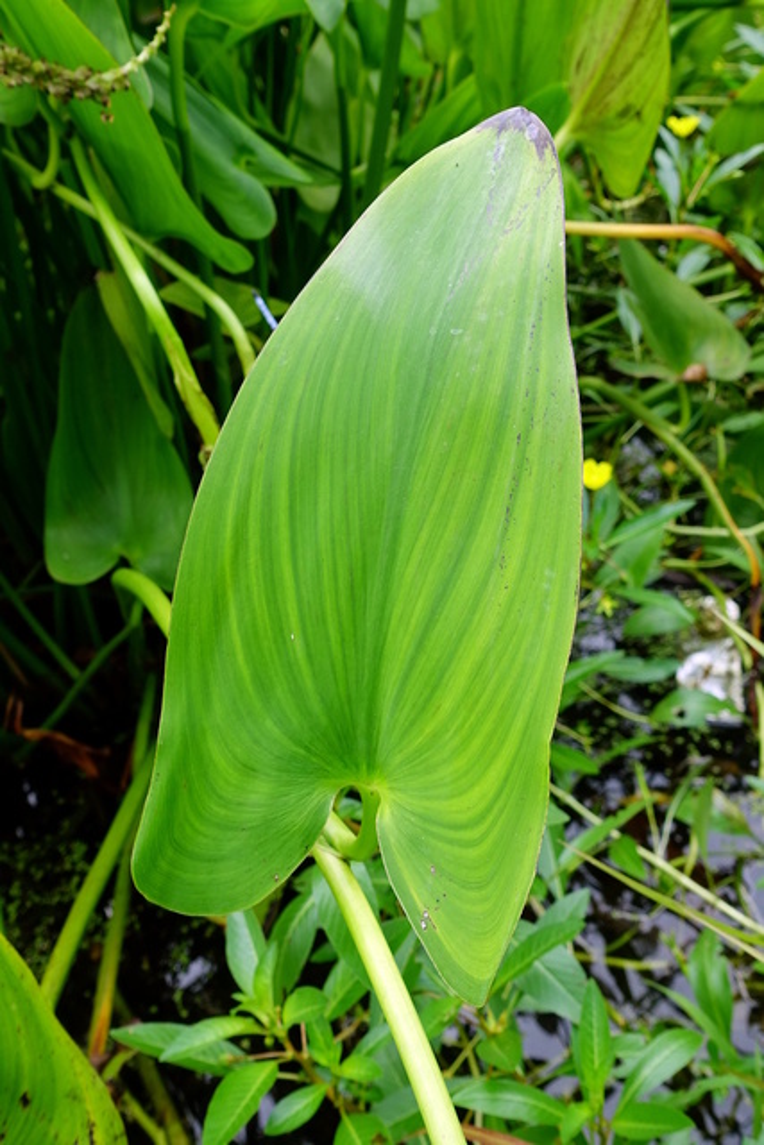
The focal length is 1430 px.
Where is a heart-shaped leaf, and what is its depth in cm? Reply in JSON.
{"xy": [385, 568], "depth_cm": 29.4}
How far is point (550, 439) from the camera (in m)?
0.275
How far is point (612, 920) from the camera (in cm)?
48.0
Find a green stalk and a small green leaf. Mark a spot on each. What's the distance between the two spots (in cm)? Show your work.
Green stalk: at (101, 861), depth ~ 44.7 cm
Small green leaf: at (110, 464), depth ~ 47.2 cm
Gap in the image plane ~ 12.6 cm
Depth gap = 47.2 - 44.7 = 2.5 cm
Straight-line distance = sqrt(gap in the image plane**2 + depth gap**2) = sqrt(12.6**2 + 2.5**2) = 12.8 cm
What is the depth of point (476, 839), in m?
0.289
